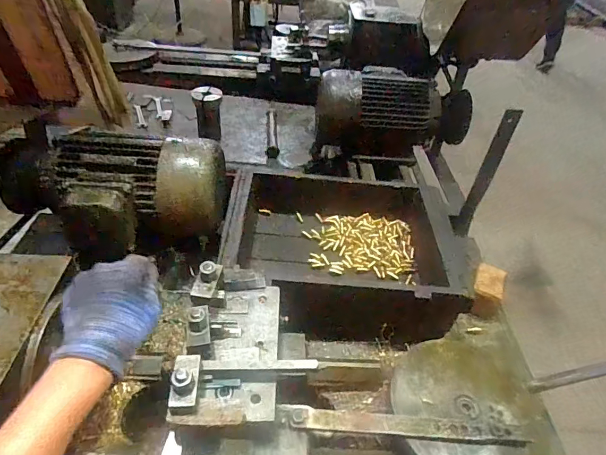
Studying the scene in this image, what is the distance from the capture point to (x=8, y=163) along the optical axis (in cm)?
69.8

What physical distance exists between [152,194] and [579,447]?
173.1 centimetres

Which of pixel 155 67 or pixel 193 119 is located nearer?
pixel 193 119

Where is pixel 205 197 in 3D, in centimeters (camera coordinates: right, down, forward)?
(-15.8, -4.8, 67.1)

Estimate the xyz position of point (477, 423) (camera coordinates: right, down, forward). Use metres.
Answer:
(0.210, 0.236, 0.496)

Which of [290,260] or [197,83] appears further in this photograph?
[197,83]

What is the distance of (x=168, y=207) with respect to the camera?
0.67 meters

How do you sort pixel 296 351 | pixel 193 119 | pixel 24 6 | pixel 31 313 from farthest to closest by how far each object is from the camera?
pixel 193 119 > pixel 24 6 > pixel 296 351 > pixel 31 313

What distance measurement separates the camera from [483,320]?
79.2cm

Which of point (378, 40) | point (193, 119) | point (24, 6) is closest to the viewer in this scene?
point (24, 6)

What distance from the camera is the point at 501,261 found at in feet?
7.03

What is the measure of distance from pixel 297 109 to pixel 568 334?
1496mm

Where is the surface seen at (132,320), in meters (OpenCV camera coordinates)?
(-0.147, 0.080, 0.355)

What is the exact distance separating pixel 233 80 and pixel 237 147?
1.270ft

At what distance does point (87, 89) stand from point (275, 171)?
0.40 m

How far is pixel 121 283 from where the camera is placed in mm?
353

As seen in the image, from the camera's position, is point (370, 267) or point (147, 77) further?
point (147, 77)

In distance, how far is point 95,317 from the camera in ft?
1.12

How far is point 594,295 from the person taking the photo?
1938mm

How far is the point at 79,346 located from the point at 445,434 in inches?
15.75

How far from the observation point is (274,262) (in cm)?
82.8

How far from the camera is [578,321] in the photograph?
200.3 centimetres

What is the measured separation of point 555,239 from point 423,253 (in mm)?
1538
